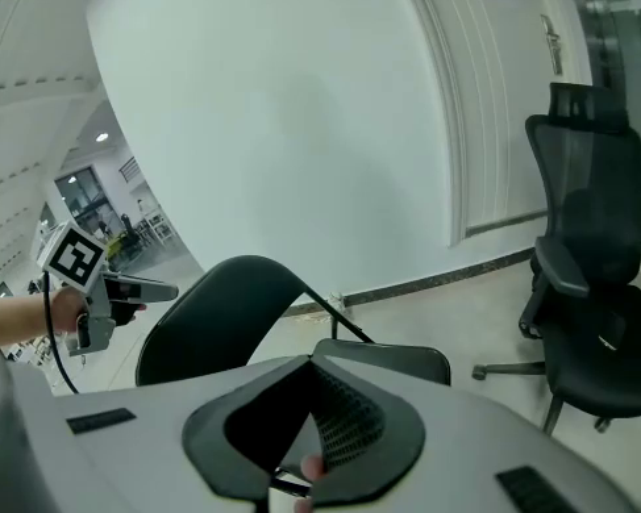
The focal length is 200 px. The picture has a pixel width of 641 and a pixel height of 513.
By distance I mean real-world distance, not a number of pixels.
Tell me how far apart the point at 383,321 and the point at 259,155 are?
1.06m

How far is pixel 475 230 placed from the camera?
0.94m

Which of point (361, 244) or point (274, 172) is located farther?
point (361, 244)

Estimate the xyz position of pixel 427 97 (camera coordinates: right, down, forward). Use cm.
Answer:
(43.3, -63.3, 61.8)

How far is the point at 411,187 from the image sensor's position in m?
0.83

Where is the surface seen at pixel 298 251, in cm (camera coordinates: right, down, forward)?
(-11.8, -2.4, 103.3)

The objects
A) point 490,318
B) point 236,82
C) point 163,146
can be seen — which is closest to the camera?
point 236,82

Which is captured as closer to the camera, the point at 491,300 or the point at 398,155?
the point at 398,155

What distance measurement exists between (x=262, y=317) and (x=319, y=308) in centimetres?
87.8

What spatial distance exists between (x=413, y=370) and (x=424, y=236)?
71.3 centimetres

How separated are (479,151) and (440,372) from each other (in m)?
0.96

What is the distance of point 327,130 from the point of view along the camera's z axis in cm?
71.2

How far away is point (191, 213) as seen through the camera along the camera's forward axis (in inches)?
36.11

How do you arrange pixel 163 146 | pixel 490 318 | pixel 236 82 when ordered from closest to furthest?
pixel 236 82 → pixel 163 146 → pixel 490 318

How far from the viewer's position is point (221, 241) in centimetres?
100.9

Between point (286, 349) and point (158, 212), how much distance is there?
4.58 m

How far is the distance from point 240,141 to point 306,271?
730 millimetres

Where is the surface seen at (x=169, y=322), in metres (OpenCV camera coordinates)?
(-0.266, 0.118, 0.286)

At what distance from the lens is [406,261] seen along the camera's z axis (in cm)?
104.6

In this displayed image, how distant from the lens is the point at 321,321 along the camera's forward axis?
1209 mm

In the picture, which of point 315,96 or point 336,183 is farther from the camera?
point 336,183

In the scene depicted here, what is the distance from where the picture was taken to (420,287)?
1142 mm

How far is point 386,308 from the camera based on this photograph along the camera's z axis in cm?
114.3
